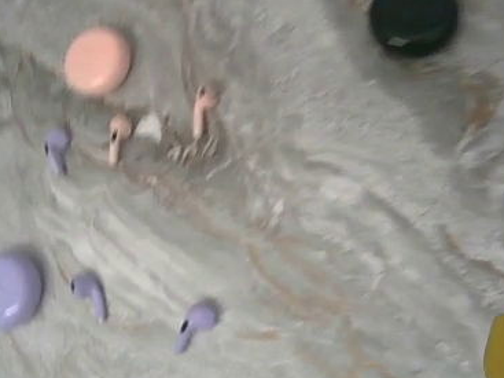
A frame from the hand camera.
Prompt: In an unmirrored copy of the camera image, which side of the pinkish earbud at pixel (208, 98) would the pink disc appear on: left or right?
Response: left

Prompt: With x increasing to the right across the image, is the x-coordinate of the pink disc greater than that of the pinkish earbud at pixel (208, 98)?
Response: no

